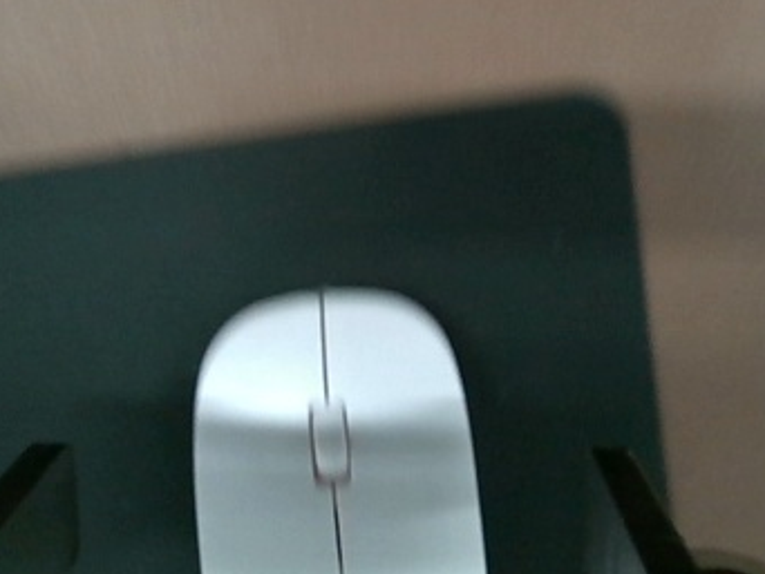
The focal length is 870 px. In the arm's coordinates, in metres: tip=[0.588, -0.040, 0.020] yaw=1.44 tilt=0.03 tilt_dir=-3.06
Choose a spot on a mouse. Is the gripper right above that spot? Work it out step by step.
Mouse: at (334, 499)
Where the gripper would land: (333, 478)
Offset right in the picture ~ 0.001 m
Offset up in the picture ~ -0.004 m
Picture right, in the arm's axes = (cos(yaw), sin(yaw)) = (cos(1.44), sin(1.44)) = (0.130, 0.991)
Picture up, in the arm's axes = (-sin(yaw), cos(yaw)) = (-0.991, 0.130)
Move = offset right * picture right + offset up * picture up = 0.001 * (0.130, 0.991) + (-0.004) * (-0.991, 0.130) = (0.004, 0.000) m
Goal = tip + move = (0.588, -0.040) + (0.004, 0.000) = (0.592, -0.040) m
Distance to move = sqrt(0.004**2 + 0.000**2) = 0.004 m
Lined up (within 0.02 m)? 0.004 < 0.02, so yes
